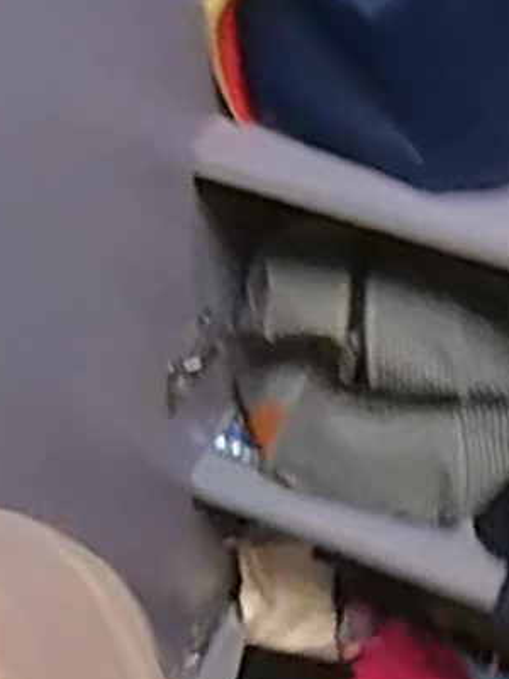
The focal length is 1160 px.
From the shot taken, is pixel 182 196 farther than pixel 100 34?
Yes

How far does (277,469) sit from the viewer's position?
114.8 cm

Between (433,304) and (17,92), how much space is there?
431 mm

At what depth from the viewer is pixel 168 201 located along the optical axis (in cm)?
90.6

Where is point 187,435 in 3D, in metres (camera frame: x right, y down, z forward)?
(-0.067, 0.094, 1.183)

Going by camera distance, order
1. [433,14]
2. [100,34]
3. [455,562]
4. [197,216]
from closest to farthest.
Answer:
[100,34] → [433,14] → [197,216] → [455,562]

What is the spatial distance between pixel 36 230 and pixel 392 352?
0.32 metres

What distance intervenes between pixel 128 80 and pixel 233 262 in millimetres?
296

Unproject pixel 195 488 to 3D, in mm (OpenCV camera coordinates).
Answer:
(-59, 146, 1192)

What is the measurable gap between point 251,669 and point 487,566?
42.3 centimetres

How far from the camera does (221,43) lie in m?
0.85

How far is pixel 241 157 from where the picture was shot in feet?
2.95

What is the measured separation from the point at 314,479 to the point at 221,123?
1.318 ft

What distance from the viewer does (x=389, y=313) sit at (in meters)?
0.99

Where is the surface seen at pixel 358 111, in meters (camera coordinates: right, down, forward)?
(0.084, -0.183, 0.916)

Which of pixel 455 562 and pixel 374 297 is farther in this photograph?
pixel 455 562

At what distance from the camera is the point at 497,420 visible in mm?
1065

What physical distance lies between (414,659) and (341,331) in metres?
0.62

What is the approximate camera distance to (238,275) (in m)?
1.05

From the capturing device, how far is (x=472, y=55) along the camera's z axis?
856 millimetres

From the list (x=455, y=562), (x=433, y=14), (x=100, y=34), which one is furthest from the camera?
(x=455, y=562)

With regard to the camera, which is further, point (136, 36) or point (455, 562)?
point (455, 562)

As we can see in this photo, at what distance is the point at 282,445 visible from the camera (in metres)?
1.14
